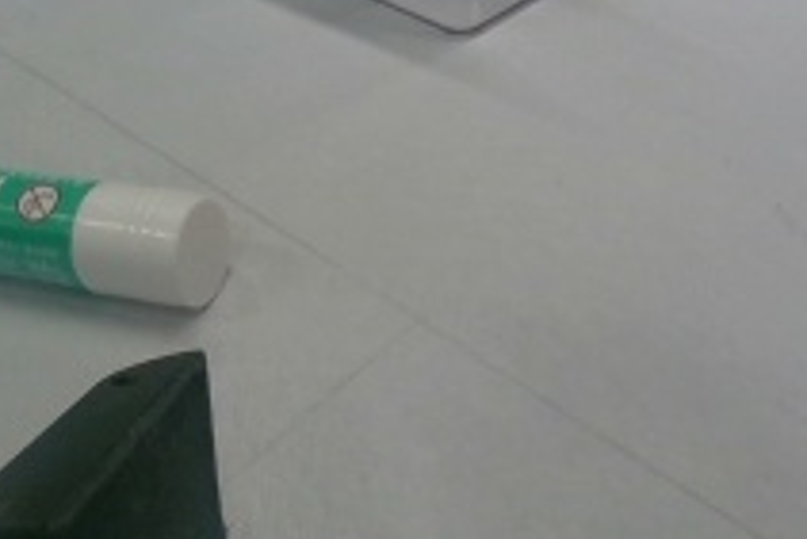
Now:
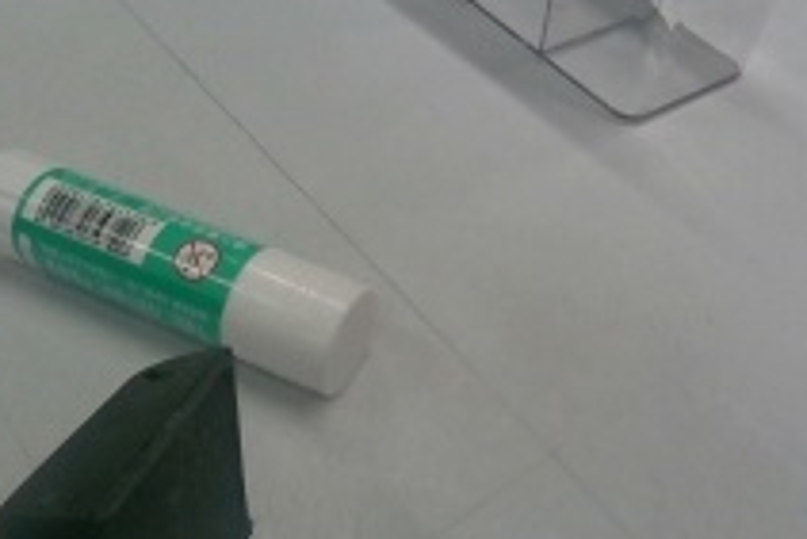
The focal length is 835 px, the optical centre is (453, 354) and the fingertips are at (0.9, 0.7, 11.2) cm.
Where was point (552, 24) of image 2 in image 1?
out of view
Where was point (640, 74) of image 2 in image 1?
out of view
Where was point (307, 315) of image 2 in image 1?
[149, 230]
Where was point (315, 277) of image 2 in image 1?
[151, 196]
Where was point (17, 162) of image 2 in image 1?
out of view
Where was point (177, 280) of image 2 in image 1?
[22, 225]
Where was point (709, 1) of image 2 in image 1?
out of view
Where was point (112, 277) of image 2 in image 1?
out of view
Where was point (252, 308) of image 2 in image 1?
[97, 236]
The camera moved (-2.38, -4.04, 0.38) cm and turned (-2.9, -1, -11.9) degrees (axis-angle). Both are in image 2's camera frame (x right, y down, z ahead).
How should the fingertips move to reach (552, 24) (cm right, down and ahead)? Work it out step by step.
Same point in image 1: out of view, so can't triangulate
Estimated depth ≈ 26.4 cm
Right of the camera = (x − centre x) × depth / focal length = (552 − 453) × 26.4 / 835 = 3.1 cm
Down from the camera = (y − centre y) × depth / focal length = (24 − 354) × 26.4 / 835 = -10.4 cm
From the fingertips = (right, down, depth) − fingertips = (3.1, -10.4, 26.4) − (0.9, 0.7, 11.2) = (2.2, -11.1, 15.2) cm
Would closing now pinch that exact spot? no
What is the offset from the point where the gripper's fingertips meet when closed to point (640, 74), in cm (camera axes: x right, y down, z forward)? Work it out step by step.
Same point in image 1: out of view, so can't triangulate
Estimated depth ≈ 24.7 cm
Right of the camera = (x − centre x) × depth / focal length = (640 − 453) × 24.7 / 835 = 5.5 cm
Down from the camera = (y − centre y) × depth / focal length = (74 − 354) × 24.7 / 835 = -8.3 cm
From the fingertips = (right, down, depth) − fingertips = (5.5, -8.3, 24.7) − (0.9, 0.7, 11.2) = (4.6, -9.0, 13.5) cm
Would closing now pinch that exact spot? no
